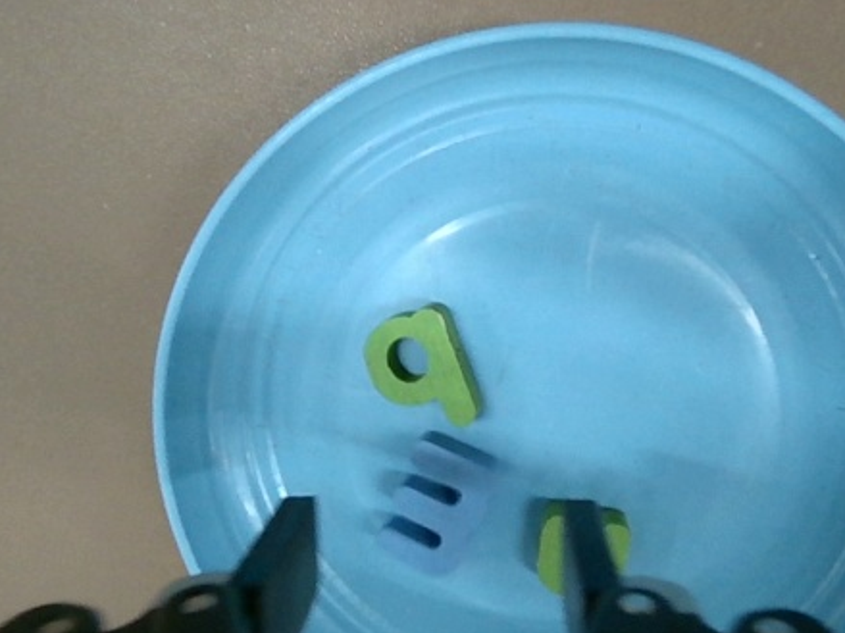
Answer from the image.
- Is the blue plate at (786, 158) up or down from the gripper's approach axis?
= up
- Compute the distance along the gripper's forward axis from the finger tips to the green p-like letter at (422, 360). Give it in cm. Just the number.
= 3.4
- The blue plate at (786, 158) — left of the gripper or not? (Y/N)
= N
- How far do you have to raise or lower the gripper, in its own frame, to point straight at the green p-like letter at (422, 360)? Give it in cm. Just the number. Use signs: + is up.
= 3.9
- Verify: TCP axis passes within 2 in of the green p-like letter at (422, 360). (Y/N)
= Y
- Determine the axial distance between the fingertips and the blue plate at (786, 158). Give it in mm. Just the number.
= 11
